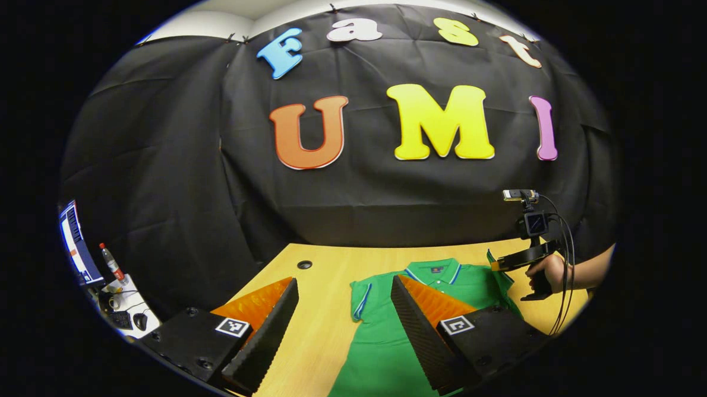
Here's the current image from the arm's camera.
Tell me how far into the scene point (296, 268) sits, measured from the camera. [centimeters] 26.6
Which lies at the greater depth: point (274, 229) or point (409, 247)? point (274, 229)
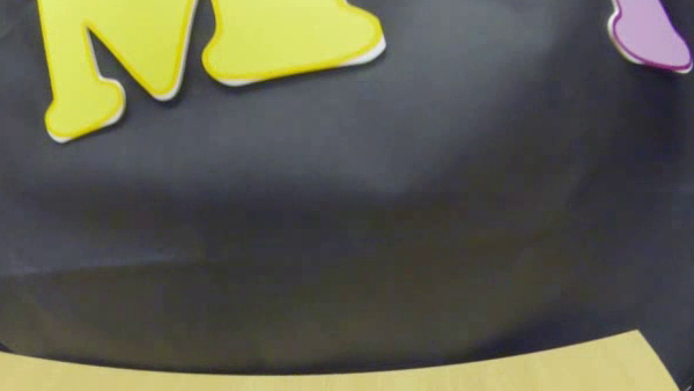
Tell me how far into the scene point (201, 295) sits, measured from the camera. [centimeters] 35.0
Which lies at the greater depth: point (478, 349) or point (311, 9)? point (478, 349)
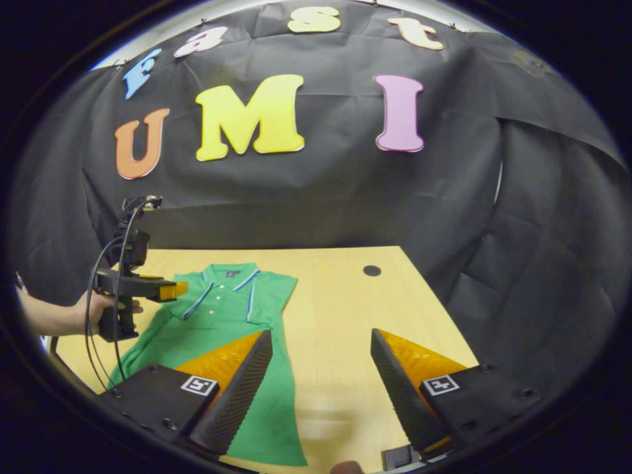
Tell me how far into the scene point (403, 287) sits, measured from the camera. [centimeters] 50.3
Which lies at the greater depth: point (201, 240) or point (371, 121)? point (201, 240)
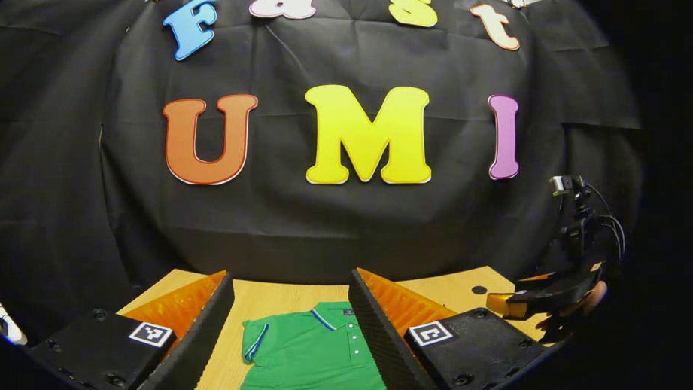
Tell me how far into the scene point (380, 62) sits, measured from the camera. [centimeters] 26.8
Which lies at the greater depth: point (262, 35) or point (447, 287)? point (447, 287)
